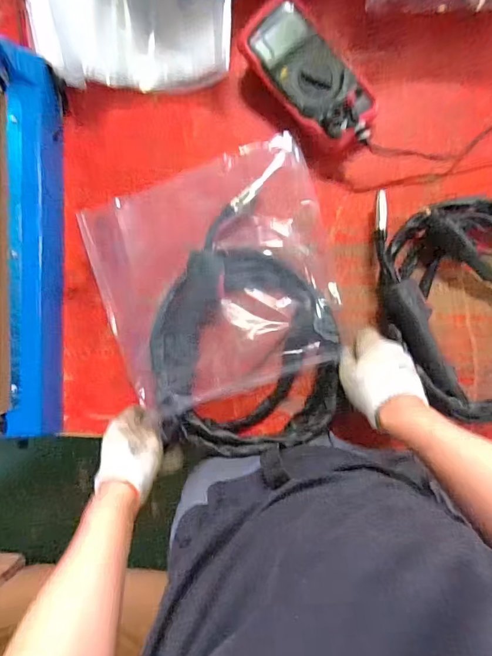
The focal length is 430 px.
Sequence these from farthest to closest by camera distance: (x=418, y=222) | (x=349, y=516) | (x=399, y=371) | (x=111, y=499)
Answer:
1. (x=418, y=222)
2. (x=399, y=371)
3. (x=111, y=499)
4. (x=349, y=516)

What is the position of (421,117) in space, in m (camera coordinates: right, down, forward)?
(0.245, -0.295, 0.606)

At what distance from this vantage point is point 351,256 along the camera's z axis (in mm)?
610

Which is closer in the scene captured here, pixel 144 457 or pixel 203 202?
pixel 144 457

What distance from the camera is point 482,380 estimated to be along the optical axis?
23.44 inches

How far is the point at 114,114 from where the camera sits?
61.2cm

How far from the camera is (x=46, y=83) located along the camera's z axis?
1.892 feet

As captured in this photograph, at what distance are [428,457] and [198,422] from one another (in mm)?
284

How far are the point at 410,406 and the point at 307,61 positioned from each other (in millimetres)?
457

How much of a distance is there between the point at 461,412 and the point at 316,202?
0.345 m

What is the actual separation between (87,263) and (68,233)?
52 millimetres

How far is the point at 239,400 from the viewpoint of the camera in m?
0.622

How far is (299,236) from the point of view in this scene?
0.607m

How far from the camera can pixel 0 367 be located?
55.8 cm

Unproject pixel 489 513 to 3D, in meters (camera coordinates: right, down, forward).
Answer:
(0.208, 0.158, 0.370)

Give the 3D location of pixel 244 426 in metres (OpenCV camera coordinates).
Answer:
(-0.002, 0.141, 0.624)

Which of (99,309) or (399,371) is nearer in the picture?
(399,371)

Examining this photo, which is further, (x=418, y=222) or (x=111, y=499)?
(x=418, y=222)

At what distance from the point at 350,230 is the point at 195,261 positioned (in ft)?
0.728

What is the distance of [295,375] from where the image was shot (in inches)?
24.06

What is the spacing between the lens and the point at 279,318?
0.602 m

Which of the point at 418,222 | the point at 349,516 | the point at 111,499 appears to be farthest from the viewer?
the point at 418,222

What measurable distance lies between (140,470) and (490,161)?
0.618 metres
